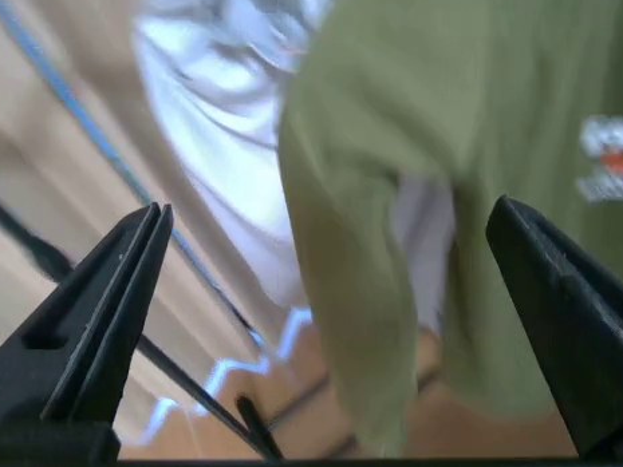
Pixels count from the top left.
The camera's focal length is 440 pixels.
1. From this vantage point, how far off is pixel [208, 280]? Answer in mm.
approximately 964 mm
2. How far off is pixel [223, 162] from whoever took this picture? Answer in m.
approximately 0.680 m
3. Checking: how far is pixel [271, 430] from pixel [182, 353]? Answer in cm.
approximately 29.5 cm
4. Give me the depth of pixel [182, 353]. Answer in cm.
approximately 105.5 cm
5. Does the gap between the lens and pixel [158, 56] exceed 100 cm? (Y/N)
N
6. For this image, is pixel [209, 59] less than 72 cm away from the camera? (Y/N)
Y
